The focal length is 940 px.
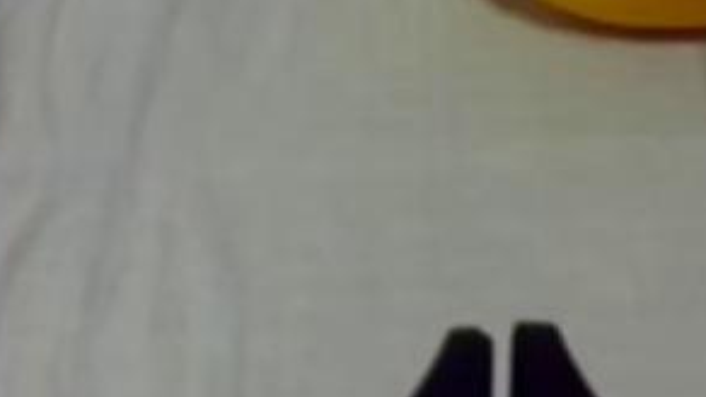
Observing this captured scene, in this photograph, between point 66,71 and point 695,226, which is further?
point 66,71

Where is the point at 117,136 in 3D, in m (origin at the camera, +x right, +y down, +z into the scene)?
(-0.092, -0.023, 0.359)

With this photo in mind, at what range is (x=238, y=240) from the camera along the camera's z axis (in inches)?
12.59

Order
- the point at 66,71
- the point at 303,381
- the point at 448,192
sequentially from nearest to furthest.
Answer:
the point at 303,381, the point at 448,192, the point at 66,71

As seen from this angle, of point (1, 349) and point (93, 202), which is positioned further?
point (93, 202)

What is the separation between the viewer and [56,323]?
31.0cm

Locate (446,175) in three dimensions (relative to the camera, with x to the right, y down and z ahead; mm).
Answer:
(32, -8, 324)

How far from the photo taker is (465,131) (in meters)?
0.33

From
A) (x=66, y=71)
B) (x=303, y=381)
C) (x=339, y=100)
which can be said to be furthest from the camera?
(x=66, y=71)

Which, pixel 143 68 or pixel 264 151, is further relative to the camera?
pixel 143 68

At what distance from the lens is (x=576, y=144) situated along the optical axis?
324mm

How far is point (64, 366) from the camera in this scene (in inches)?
11.80

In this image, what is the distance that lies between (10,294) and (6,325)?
0.50 inches

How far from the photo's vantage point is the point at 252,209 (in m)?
0.33

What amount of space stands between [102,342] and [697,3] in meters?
0.24

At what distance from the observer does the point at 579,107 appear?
0.33 m

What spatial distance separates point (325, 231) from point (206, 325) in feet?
0.17

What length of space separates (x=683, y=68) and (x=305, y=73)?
0.475 ft

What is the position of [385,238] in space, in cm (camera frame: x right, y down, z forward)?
(1.1, 1.3, 31.1)

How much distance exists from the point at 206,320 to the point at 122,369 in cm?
3.3

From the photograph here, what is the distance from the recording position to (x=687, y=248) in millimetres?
292

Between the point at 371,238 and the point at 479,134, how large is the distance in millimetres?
57

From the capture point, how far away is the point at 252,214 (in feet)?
1.07
